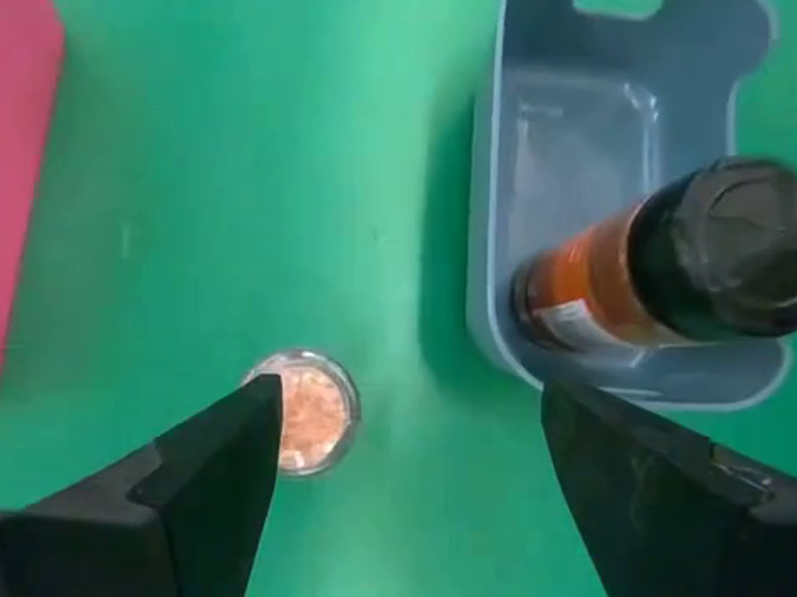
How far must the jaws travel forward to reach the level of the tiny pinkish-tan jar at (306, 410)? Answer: Around 1.6 inches
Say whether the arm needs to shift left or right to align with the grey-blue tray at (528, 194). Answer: Right
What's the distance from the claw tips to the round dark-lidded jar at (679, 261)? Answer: Around 2.8 inches
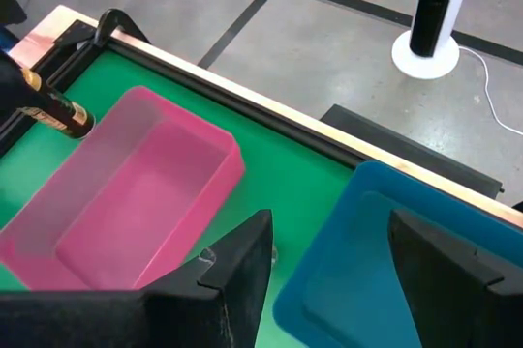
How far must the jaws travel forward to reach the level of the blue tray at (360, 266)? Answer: Around 7.9 inches
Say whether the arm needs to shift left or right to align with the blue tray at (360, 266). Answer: Right
